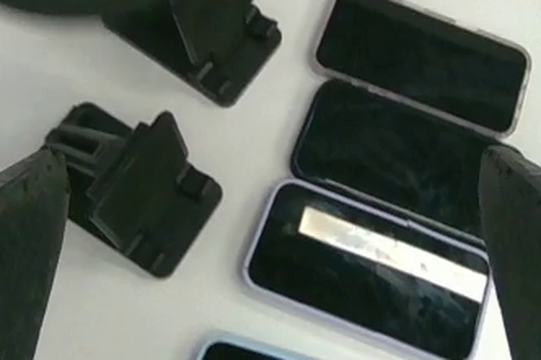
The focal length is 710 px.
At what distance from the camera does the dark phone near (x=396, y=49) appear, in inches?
19.7in

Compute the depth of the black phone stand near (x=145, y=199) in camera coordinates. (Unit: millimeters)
395mm

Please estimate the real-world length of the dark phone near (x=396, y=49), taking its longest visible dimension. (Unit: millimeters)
147mm

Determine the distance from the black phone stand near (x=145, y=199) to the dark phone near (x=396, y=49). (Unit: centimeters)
21.0cm

